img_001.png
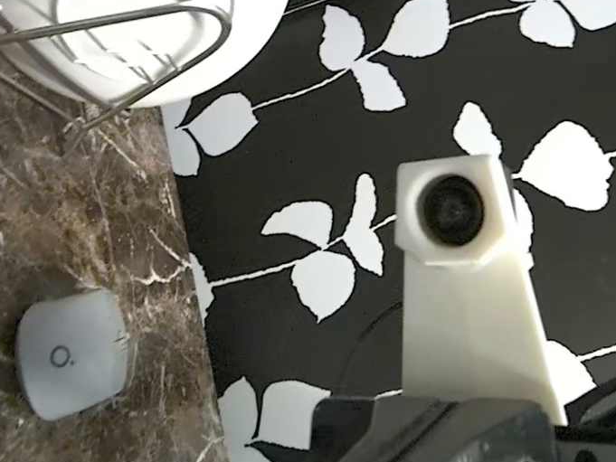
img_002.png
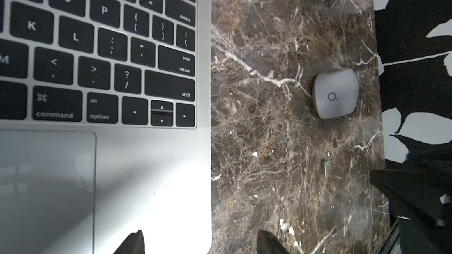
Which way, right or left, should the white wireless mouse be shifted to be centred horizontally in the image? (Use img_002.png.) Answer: left
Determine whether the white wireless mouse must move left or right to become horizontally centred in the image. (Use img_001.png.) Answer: right
